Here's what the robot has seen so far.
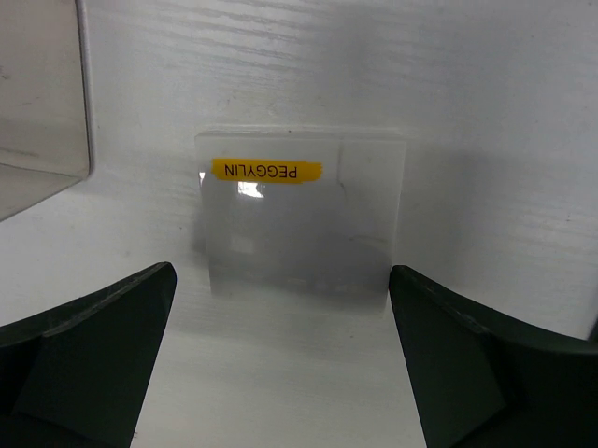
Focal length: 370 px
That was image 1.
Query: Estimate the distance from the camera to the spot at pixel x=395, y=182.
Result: Approximately 13.9 cm.
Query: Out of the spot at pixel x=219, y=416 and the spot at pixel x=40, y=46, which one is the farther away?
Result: Looks like the spot at pixel x=219, y=416.
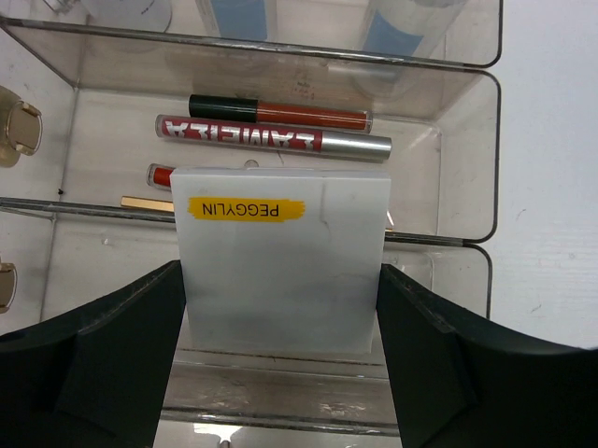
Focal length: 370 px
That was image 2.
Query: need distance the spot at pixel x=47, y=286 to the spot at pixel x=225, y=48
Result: They're about 16.3 cm apart.
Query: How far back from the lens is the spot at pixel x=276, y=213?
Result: Looks like 12.1 cm.
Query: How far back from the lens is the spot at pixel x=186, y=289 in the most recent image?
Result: I'd say 13.7 cm.
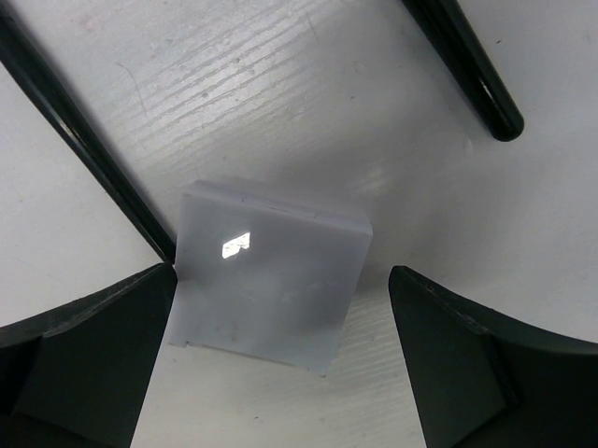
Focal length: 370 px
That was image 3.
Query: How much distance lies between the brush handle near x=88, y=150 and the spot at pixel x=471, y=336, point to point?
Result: About 14.0 cm.
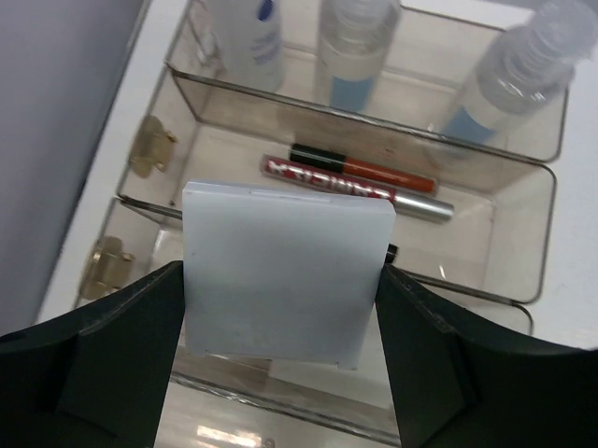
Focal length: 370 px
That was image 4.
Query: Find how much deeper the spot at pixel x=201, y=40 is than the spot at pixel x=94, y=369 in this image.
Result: by 14.7 cm
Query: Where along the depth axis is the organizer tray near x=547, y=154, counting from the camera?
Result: 20.3 cm from the camera.
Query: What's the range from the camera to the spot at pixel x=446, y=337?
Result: About 7.9 cm.
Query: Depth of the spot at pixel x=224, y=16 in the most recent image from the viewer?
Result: Around 19.9 cm.
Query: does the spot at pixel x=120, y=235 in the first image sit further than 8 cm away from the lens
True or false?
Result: true
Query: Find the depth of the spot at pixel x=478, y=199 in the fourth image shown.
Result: Roughly 25.4 cm.
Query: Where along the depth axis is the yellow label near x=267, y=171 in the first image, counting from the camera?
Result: Estimated at 13.9 cm.
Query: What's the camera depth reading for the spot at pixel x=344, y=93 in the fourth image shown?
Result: 21.7 cm, roughly.
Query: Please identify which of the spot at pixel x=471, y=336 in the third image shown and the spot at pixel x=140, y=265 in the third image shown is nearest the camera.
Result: It's the spot at pixel x=471, y=336 in the third image shown.
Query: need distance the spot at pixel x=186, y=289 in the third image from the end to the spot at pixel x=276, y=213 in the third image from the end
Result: 4.7 cm or so.
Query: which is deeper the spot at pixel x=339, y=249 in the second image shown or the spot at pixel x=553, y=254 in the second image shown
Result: The spot at pixel x=553, y=254 in the second image shown is further away.
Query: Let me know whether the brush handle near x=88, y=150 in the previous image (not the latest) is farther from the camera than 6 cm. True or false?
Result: true
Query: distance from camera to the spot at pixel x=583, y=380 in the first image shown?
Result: The camera is 5.1 cm from the spot at pixel x=583, y=380 in the first image shown.
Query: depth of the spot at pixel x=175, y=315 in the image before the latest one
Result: Depth: 15.6 cm.
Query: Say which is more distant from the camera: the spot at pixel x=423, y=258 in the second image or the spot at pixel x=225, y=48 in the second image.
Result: Probably the spot at pixel x=423, y=258 in the second image.
